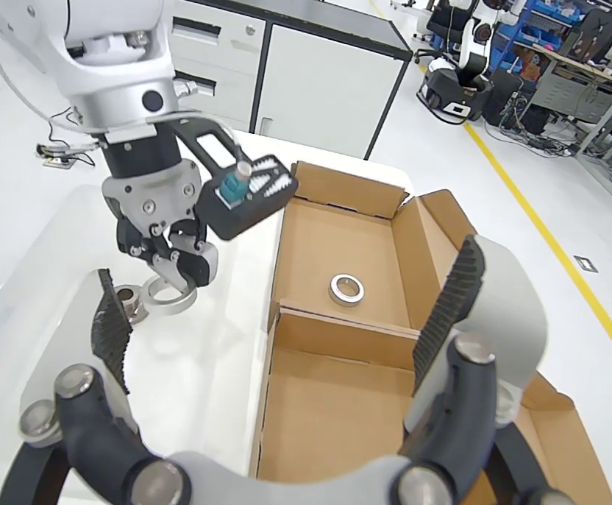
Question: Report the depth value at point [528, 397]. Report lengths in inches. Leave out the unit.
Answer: 20

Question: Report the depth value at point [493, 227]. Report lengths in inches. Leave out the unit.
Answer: 89

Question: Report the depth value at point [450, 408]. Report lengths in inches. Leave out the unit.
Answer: 3

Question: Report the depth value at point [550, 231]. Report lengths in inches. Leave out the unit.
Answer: 94

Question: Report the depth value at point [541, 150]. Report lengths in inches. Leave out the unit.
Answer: 139

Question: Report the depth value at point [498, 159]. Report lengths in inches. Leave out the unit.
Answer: 121

